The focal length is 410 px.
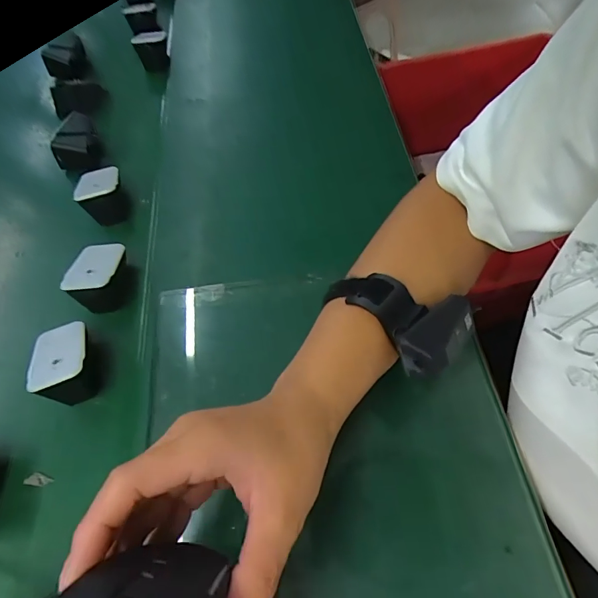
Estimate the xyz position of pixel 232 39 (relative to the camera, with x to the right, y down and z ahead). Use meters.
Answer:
(-0.125, -0.486, 0.772)

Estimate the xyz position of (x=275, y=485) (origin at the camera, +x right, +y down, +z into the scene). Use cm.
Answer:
(-1.2, 9.4, 20.9)

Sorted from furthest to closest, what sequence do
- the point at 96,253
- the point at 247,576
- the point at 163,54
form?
the point at 163,54
the point at 96,253
the point at 247,576

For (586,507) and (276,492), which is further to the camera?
(586,507)

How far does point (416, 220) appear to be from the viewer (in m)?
0.338

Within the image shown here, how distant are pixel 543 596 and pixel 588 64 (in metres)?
0.324

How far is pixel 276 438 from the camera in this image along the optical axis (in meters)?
0.221

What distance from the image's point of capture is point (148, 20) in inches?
24.44

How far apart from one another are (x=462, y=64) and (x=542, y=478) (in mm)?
811

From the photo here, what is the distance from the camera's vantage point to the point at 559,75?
0.243 meters

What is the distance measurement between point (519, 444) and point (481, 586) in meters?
0.138

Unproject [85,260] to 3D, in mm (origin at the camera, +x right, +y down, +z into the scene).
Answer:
(-204, -37, 392)

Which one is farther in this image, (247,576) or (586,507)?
(586,507)

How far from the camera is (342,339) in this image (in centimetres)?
29.3

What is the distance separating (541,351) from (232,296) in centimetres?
26.3

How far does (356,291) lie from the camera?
0.301 m

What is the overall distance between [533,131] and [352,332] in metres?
0.173

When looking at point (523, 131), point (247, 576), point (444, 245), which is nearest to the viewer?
point (247, 576)

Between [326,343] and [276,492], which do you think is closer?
[276,492]

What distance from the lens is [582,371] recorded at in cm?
30.8

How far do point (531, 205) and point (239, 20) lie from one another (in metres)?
0.696

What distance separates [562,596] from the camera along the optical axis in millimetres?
264

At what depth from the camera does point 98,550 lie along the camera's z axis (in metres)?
0.173
